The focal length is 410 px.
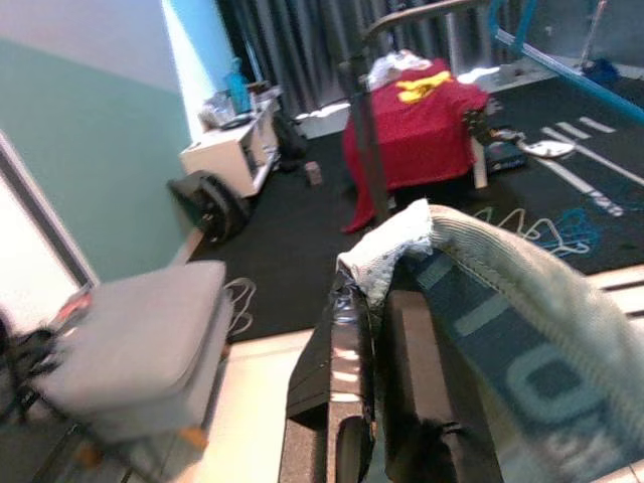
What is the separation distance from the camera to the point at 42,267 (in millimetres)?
1217

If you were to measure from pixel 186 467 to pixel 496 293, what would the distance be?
116.9 centimetres

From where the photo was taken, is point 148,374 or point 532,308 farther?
point 148,374

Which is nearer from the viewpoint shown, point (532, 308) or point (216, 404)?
point (532, 308)

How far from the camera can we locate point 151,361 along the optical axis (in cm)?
91.5

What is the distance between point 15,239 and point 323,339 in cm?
138.8

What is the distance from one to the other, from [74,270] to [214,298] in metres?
0.528

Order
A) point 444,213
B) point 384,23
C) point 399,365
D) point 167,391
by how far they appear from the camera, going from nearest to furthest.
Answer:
point 399,365, point 444,213, point 384,23, point 167,391

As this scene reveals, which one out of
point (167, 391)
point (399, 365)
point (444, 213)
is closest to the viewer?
point (399, 365)

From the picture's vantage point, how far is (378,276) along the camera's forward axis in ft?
0.285

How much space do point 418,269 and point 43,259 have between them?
56.17 inches

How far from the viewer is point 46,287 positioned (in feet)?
3.991

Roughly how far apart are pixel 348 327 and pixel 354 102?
23.21 inches

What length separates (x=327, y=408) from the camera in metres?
0.062

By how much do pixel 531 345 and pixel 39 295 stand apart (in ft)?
4.604

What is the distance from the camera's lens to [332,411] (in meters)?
0.061

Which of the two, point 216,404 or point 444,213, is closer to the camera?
point 444,213

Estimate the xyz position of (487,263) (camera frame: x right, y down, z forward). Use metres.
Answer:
(0.036, 0.005, 0.092)

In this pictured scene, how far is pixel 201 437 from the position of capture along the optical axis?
3.457ft

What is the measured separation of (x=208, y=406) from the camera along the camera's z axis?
1203 mm

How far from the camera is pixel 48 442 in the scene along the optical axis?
2.554ft

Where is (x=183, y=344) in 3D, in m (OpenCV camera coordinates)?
(-0.338, 0.243, 0.970)

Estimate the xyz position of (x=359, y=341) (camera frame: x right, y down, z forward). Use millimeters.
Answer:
(6, 17, 71)
